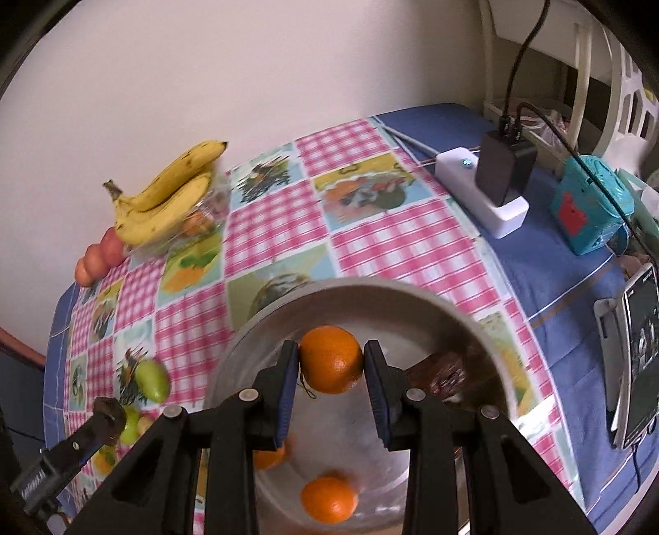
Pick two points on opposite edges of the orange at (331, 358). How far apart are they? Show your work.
Real size ≈ 3.5 cm
Edges: (331, 325), (331, 394)
Apparent size = 394 − 325 = 69 px
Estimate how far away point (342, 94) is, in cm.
33.2
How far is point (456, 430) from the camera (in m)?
0.066
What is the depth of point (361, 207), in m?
0.258
